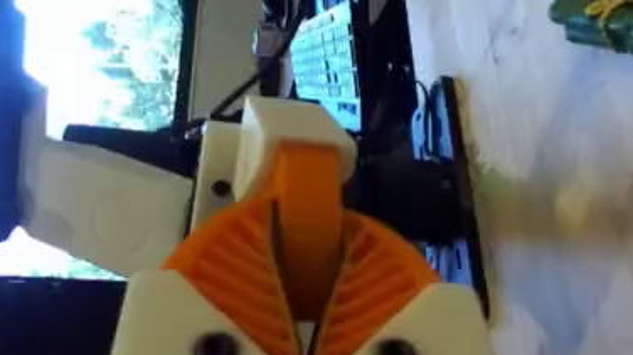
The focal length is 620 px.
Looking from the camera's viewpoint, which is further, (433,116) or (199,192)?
(433,116)

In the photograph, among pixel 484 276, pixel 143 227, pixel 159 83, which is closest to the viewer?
pixel 143 227

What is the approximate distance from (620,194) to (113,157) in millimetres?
243

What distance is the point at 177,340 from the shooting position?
113 millimetres

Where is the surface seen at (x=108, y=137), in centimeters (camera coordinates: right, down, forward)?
(-12.3, -2.4, 36.0)

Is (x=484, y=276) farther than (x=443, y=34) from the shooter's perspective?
No

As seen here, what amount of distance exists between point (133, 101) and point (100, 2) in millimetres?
524

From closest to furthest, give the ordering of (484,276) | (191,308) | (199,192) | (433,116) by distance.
(191,308), (199,192), (484,276), (433,116)

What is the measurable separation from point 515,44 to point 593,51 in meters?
0.08

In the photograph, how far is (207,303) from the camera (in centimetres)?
12.4

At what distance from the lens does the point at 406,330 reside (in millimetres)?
121

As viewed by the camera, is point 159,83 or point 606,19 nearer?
point 606,19

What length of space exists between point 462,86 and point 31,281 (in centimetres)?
153.4

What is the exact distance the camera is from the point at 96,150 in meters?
0.30

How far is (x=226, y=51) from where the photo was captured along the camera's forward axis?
8.789ft

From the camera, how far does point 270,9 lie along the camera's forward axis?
83.33 inches

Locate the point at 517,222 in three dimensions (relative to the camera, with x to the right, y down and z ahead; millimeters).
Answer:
(122, 28, 379)

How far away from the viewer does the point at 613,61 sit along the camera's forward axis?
30.4 cm

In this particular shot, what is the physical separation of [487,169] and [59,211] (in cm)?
27.4

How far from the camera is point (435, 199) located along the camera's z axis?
1.457ft

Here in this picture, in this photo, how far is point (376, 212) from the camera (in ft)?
1.45

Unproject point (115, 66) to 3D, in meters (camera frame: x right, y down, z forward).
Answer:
(-0.892, -0.492, 2.708)

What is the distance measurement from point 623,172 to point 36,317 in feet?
5.31
